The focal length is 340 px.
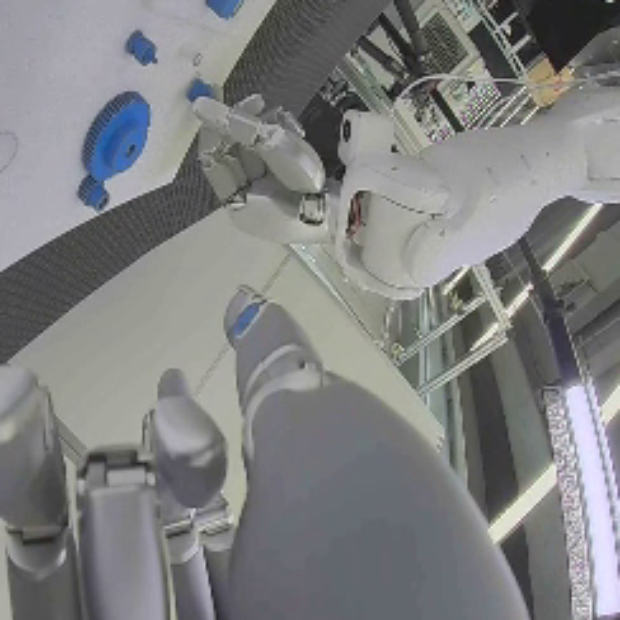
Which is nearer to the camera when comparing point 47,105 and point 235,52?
point 47,105

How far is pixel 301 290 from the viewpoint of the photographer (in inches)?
55.19

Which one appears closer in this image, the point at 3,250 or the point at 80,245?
the point at 3,250

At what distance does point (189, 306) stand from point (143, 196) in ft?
2.58

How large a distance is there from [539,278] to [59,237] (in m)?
0.87

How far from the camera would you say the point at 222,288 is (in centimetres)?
125.2

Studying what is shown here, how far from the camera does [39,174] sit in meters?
0.19

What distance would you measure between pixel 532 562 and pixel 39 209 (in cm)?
275.7

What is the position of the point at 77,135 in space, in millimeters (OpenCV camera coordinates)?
(-155, -108, 204)

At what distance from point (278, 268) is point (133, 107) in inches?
48.51

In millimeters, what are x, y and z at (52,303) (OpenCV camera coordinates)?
(-280, -22, 319)

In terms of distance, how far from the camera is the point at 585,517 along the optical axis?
0.46 meters

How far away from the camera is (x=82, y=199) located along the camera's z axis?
0.24 m

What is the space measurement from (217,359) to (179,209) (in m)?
0.69

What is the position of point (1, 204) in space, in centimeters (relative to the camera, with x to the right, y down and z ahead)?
(-19.0, -6.9, 16.7)

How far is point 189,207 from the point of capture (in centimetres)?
55.6

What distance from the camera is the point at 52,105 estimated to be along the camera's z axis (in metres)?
0.16

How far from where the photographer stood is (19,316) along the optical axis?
0.865 feet

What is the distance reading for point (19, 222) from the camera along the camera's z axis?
194mm

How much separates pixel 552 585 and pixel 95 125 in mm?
2683
